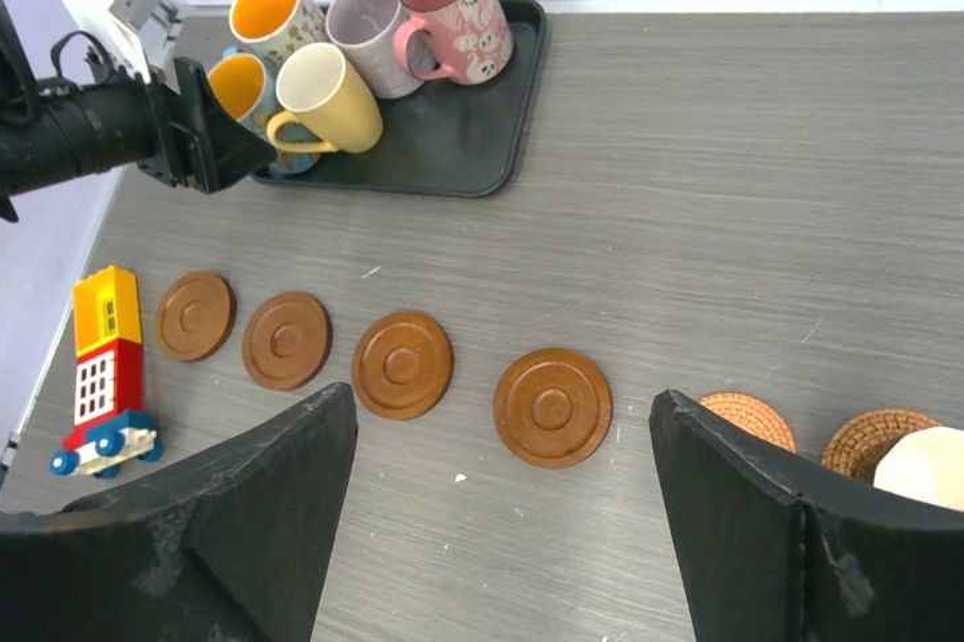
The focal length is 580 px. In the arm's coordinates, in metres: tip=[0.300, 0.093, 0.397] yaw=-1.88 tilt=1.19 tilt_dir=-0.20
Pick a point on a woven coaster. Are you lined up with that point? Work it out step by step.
Woven coaster: at (865, 438)
Where the gripper would land if it went straight down: (631, 475)
Offset right in the image ≈ 0.185 m
Offset up in the image ≈ 0.023 m
Image right, in the arm's axes = (cos(yaw), sin(yaw)) = (cos(-1.88), sin(-1.88)) = (-0.304, -0.953)
Image up, in the arm's axes = (-sin(yaw), cos(yaw)) = (0.953, -0.304)
Move = offset right · image right + offset up · image up = 0.185 · (-0.304, -0.953) + 0.023 · (0.953, -0.304) = (-0.034, -0.183) m
Target = tip + move = (0.300, 0.093) + (-0.034, -0.183) = (0.266, -0.090) m
Distance to move = √((-0.034)² + (-0.183)²) = 0.186 m
Lined up (within 0.02 m)? 0.186 ≥ 0.02, so no
